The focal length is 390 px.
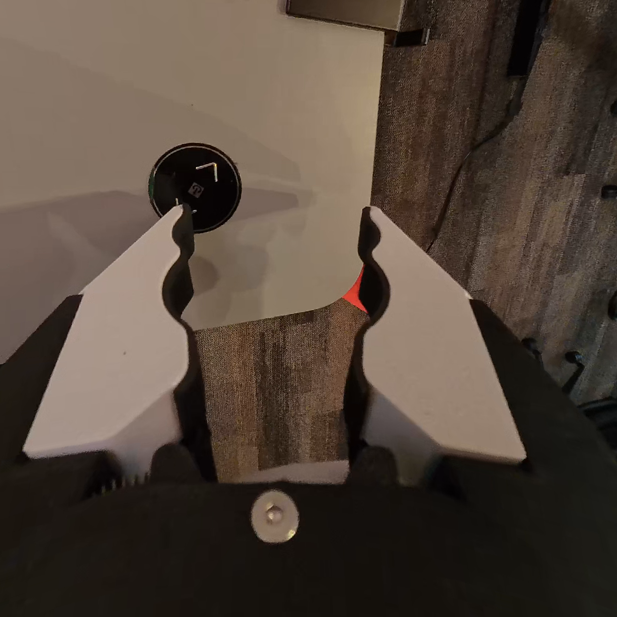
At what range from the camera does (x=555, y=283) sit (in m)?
2.019

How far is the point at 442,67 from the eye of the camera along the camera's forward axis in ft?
4.095

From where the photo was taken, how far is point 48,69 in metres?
0.115

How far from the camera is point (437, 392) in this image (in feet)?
0.249

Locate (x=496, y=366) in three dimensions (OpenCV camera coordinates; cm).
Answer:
(3.5, 1.0, 8.1)

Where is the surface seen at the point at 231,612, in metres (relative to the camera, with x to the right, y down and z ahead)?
(-0.009, 0.032, 0.047)

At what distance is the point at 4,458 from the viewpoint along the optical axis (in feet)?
0.195

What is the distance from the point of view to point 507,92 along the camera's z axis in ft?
4.547

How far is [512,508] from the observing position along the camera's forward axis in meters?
0.062

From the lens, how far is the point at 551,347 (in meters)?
2.261

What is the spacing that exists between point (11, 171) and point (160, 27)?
2.94 inches

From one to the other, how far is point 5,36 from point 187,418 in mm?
135

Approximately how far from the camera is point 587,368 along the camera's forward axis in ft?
8.186

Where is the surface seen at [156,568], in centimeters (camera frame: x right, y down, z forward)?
(-1.8, 2.9, 4.9)

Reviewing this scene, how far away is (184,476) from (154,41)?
14.1cm
